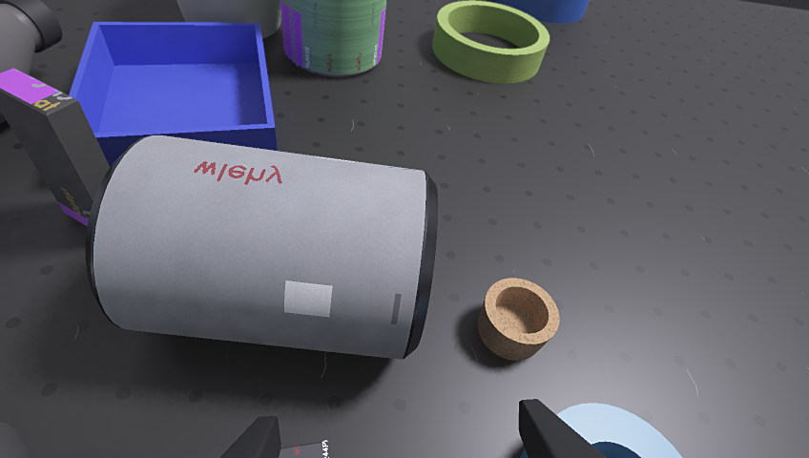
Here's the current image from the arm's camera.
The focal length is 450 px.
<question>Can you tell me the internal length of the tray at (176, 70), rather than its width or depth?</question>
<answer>0.11 m</answer>
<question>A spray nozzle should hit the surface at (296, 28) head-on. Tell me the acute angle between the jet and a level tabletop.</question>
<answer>0 deg</answer>
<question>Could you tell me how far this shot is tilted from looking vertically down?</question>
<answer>42 deg</answer>
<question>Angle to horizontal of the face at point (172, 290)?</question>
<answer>64 deg</answer>
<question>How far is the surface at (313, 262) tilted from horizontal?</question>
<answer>42 deg</answer>
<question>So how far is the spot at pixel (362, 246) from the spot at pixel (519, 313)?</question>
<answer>0.10 m</answer>
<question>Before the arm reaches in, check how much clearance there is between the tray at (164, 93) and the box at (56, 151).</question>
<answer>0.01 m</answer>
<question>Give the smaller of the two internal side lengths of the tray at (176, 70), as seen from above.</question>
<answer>0.09 m</answer>
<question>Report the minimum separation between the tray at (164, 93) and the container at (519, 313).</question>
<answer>0.14 m</answer>
